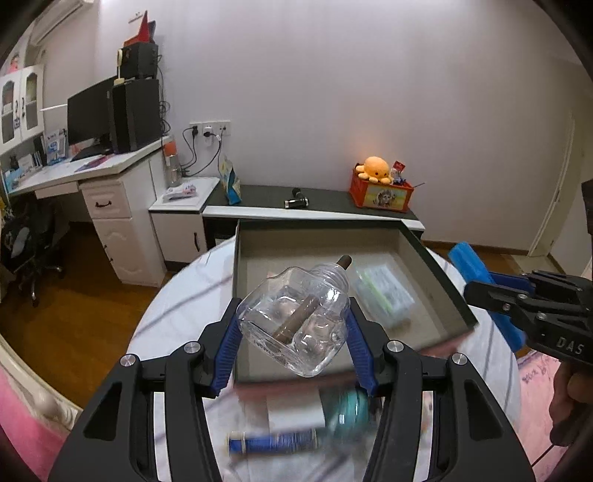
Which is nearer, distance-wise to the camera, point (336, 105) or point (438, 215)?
point (336, 105)

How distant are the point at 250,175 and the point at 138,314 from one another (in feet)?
3.322

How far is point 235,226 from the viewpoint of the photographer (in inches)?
42.98

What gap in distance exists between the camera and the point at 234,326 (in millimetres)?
97

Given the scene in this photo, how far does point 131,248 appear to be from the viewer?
37.57 inches

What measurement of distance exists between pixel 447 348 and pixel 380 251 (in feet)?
0.694

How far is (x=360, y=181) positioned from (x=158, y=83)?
1248mm

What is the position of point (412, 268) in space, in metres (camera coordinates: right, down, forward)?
(0.198, 0.040, 0.335)

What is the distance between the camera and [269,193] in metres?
1.245

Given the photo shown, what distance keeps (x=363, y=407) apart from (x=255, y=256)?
0.847ft

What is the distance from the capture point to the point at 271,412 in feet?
0.525

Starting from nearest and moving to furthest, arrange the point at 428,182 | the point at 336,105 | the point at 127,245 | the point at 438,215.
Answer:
the point at 127,245 < the point at 336,105 < the point at 428,182 < the point at 438,215

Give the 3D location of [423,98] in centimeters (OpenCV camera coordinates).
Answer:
(79.4, -87.4, 98.8)

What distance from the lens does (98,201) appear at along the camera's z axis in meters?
0.768

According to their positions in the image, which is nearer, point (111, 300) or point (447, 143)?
point (111, 300)

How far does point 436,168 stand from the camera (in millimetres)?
1258

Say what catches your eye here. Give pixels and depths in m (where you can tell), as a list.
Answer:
- clear bottle (297, 315)
- blue box (274, 441)
- white block (295, 410): 0.163 m

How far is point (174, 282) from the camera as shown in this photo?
295 mm
